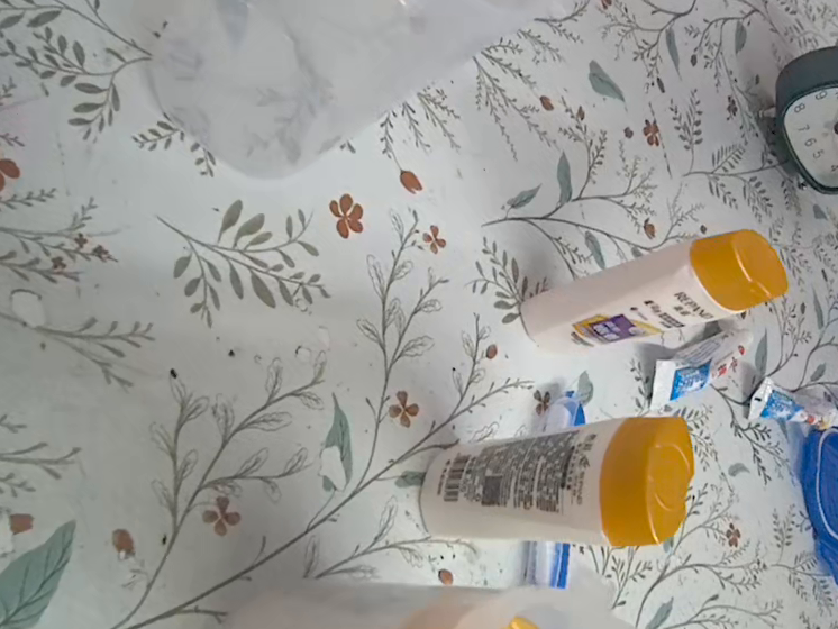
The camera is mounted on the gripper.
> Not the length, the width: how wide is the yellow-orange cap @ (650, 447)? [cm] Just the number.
2.8
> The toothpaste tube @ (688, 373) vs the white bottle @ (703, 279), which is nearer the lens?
white bottle
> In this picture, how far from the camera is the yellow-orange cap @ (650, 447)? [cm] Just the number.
23.1
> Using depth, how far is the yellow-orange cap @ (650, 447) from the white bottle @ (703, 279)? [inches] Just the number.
3.2
